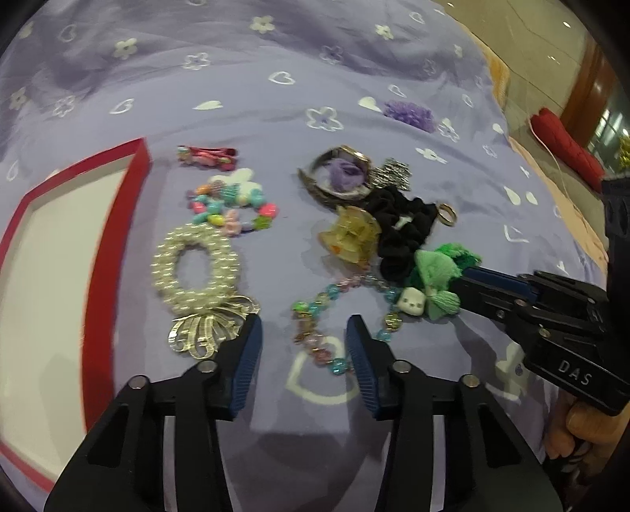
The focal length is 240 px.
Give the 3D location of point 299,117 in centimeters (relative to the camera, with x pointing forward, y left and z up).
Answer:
(24.4, 0.5, 16.2)

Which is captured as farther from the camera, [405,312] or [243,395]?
[405,312]

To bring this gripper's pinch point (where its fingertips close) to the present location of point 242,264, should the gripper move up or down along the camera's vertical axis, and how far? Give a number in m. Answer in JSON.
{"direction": "up", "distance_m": 0.032}

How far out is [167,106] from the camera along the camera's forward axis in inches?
8.96

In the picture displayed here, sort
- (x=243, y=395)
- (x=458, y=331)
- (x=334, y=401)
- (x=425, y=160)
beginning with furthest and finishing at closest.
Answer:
(x=425, y=160)
(x=458, y=331)
(x=334, y=401)
(x=243, y=395)

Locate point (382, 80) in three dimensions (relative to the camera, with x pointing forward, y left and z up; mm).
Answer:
(375, -160, 363)

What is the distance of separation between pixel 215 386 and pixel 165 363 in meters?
0.059

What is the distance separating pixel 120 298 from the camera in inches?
4.74

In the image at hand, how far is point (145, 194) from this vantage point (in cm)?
16.9

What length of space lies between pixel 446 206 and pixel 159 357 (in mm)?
261

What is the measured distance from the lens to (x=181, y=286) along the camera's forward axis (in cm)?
13.1

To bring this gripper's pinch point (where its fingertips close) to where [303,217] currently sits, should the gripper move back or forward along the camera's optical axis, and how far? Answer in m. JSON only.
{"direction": "forward", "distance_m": 0.042}

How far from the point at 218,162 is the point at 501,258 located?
27.0 cm

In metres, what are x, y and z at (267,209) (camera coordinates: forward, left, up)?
(0.169, 0.025, 0.036)

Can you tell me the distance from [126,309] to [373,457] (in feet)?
0.530

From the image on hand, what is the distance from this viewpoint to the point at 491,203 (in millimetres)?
226

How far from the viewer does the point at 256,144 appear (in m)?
0.210

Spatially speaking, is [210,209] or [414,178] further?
[414,178]

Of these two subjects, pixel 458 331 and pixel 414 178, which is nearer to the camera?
pixel 458 331

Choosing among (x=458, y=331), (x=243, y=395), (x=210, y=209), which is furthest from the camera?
(x=210, y=209)

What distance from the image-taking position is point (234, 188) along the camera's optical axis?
173 mm

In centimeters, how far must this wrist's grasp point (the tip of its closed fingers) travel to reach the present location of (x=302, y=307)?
0.8

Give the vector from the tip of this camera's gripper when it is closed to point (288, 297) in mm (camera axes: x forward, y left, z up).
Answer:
(7, 9, 13)

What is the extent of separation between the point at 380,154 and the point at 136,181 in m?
0.237

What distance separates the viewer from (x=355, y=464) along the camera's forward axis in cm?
8.6

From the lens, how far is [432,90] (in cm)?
39.5

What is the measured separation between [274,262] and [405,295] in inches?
3.23
